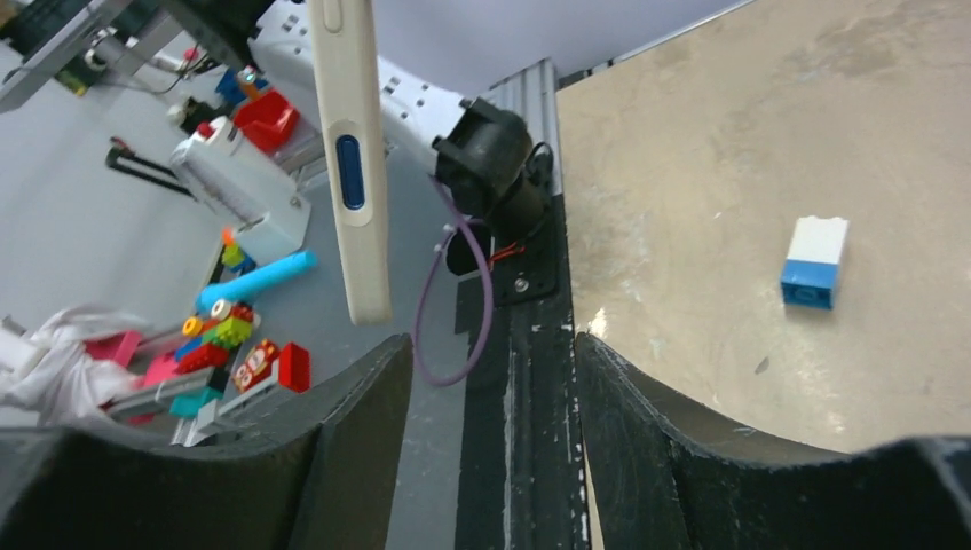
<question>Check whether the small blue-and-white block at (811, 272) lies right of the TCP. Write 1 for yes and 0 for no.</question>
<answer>1</answer>
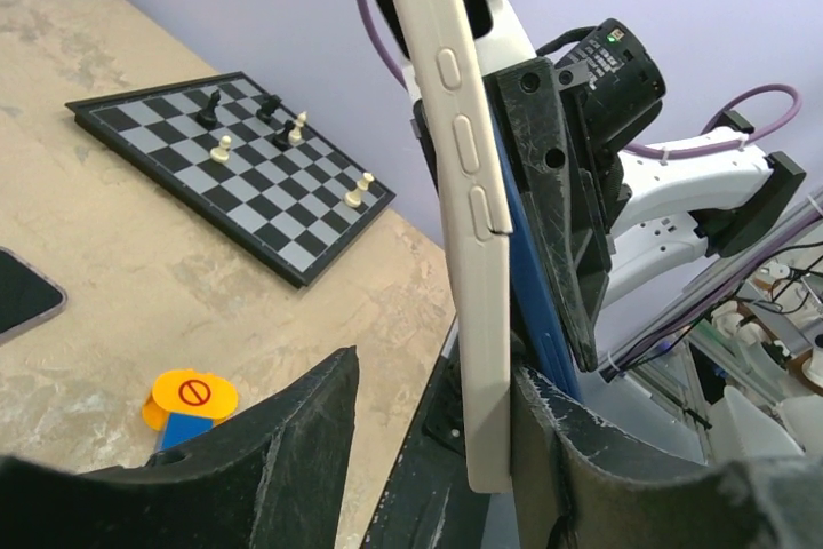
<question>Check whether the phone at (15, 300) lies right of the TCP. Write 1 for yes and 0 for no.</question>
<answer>0</answer>
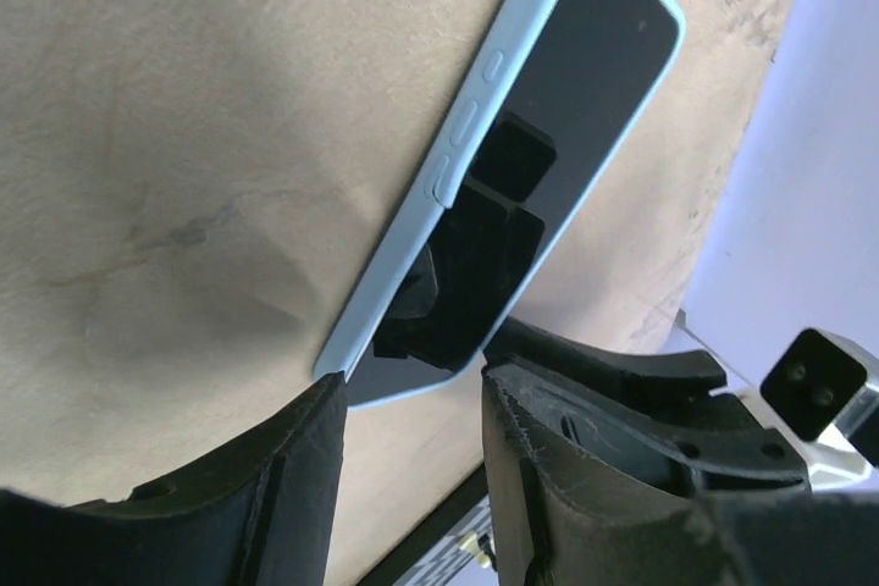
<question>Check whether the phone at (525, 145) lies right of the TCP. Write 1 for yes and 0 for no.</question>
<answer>1</answer>
